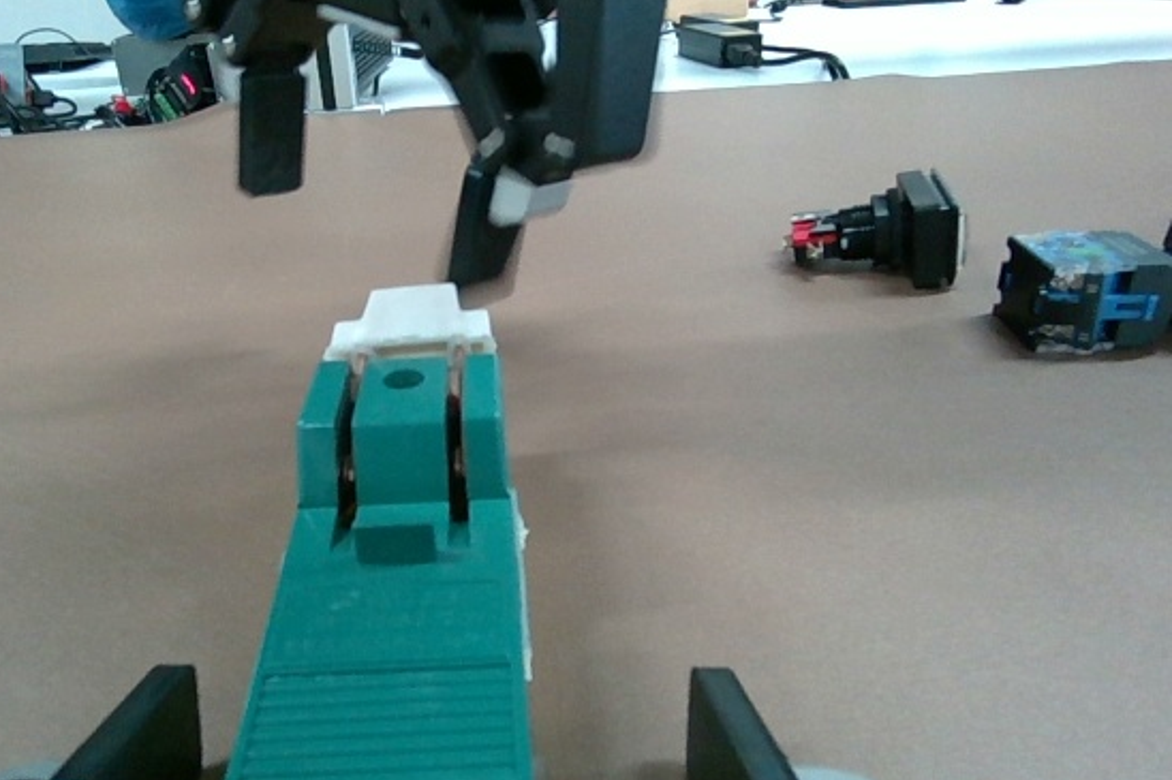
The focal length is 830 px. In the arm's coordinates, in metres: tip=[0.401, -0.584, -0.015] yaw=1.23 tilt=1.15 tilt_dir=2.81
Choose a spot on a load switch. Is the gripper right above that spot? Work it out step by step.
Load switch: at (386, 674)
Spot straight below the gripper: (442, 715)
Error right in the image ≈ -0.004 m
Error up in the image ≈ -0.022 m (measured parallel to the ground, though from here the point appears above the landing spot)
Image right, in the arm's axes = (cos(yaw), sin(yaw)) = (cos(1.23), sin(1.23)) = (0.334, 0.942)
Image up, in the arm's axes = (-sin(yaw), cos(yaw)) = (-0.942, 0.334)
Move = error right × image right + error up × image up = -0.004 × (0.334, 0.942) + (-0.022) × (-0.942, 0.334) = (0.019, -0.011) m
Target = tip + move = (0.401, -0.584) + (0.019, -0.011) = (0.420, -0.595) m
Distance to move = √(0.019² + (-0.011)²) = 0.022 m
Lined up (within 0.02 m)? 0.022 ≥ 0.02, so no
